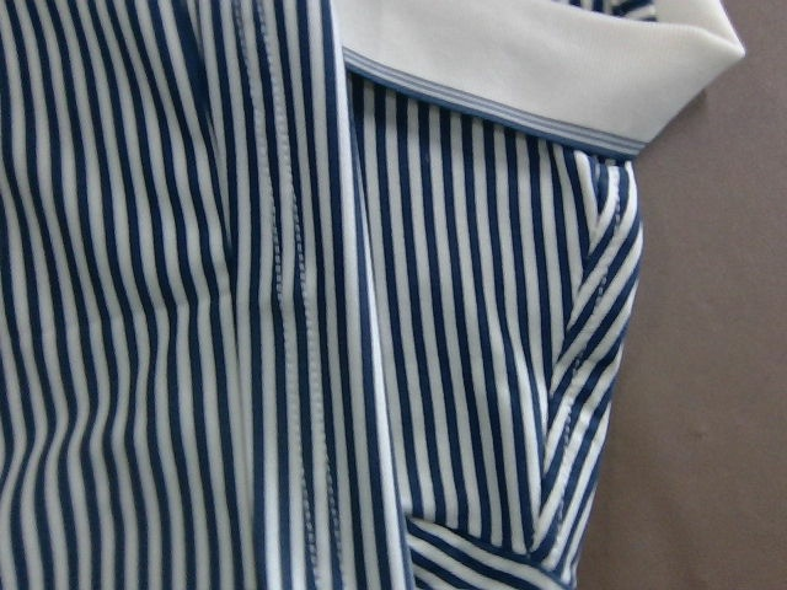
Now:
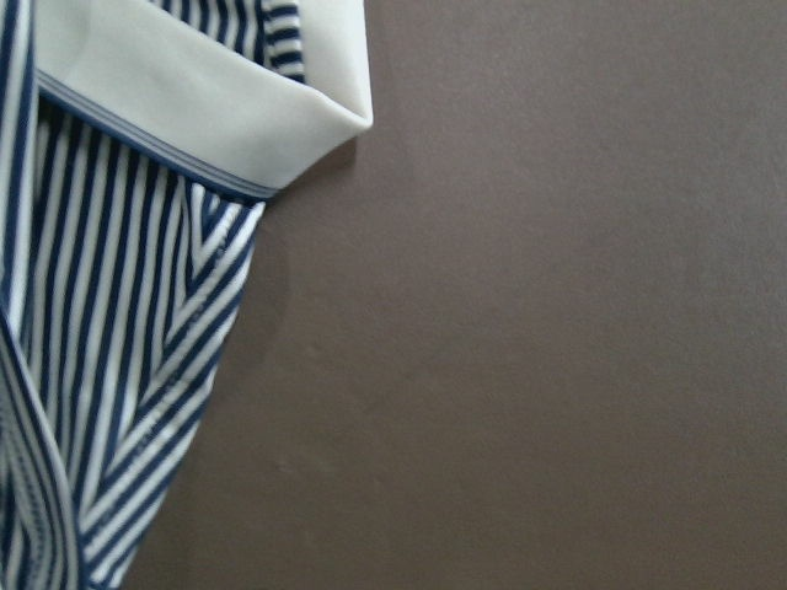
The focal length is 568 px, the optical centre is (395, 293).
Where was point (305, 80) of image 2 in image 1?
[661, 20]
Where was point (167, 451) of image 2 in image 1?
[591, 437]
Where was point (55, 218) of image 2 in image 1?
[431, 215]
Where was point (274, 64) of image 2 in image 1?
[617, 12]
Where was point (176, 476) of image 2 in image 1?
[598, 461]
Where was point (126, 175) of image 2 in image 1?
[490, 158]
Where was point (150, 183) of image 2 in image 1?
[512, 164]
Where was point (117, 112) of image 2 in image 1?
[479, 93]
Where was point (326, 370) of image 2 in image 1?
[728, 327]
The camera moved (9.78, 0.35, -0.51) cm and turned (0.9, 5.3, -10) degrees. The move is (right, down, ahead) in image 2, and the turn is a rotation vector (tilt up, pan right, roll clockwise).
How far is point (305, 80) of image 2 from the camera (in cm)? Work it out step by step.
Same point in image 1: (661, 20)
Lens distortion: small
With the camera's turn undone = (661, 20) rotated by (-0.9, -5.3, 10) degrees = (638, 85)
Parallax in x = 638 - 305 = 333 px
Pixels from centre = 638 - 395 = 243 px
Depth = (focal length · move right - pixels from centre · move ahead) / parallax = (568 · 9.78 - 243 · (-0.51)) / 333 = (5555.04 - (-123.93)) / 333 = 5678.97 / 333 = 17.1 cm
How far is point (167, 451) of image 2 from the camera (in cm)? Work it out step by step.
Same point in image 1: (591, 437)
Lens distortion: small
With the camera's turn undone = (591, 437) rotated by (-0.9, -5.3, 10) degrees = (507, 470)
Parallax in x = 507 - 167 = 340 px
Pixels from centre = 507 - 395 = 112 px
Depth = (focal length · move right - pixels from centre · move ahead) / parallax = (568 · 9.78 - 112 · (-0.51)) / 340 = (5555.04 - (-57.12)) / 340 = 5612.16 / 340 = 16.5 cm
